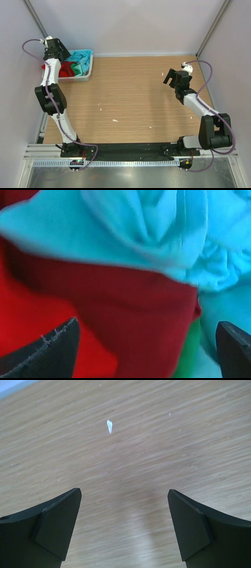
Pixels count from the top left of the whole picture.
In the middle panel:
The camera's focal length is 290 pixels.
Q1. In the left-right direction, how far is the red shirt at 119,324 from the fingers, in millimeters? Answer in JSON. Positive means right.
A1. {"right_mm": -21}

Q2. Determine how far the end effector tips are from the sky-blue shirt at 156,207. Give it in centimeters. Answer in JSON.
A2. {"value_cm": 8}

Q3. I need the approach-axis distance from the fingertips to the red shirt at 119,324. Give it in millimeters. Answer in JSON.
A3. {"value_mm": 23}

